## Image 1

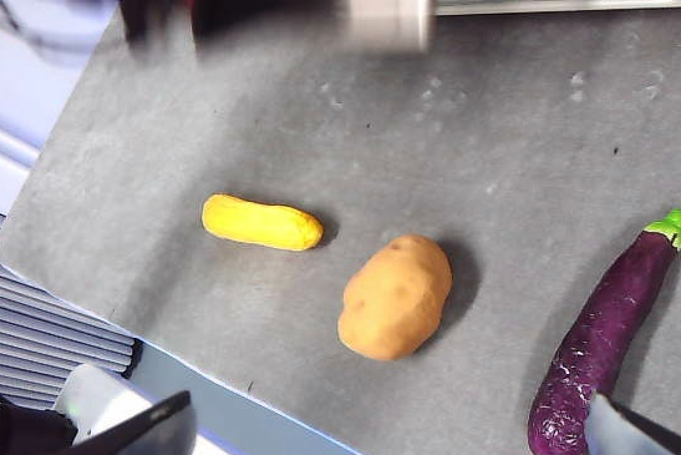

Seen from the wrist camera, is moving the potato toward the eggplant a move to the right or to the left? right
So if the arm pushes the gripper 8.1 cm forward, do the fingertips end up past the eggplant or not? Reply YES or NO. NO
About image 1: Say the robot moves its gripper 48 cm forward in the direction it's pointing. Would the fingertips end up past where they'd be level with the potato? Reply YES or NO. YES
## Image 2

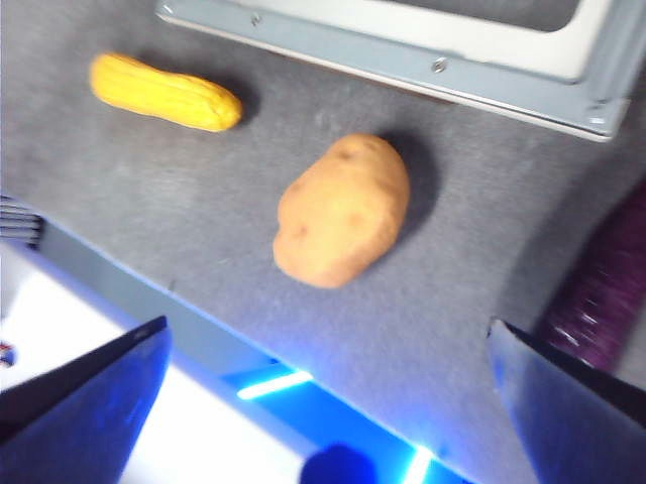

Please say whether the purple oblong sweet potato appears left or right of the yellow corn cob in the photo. right
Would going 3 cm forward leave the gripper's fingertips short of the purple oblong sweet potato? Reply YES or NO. YES
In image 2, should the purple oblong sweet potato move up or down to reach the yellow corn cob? up
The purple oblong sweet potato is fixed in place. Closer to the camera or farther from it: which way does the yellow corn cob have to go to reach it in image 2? closer
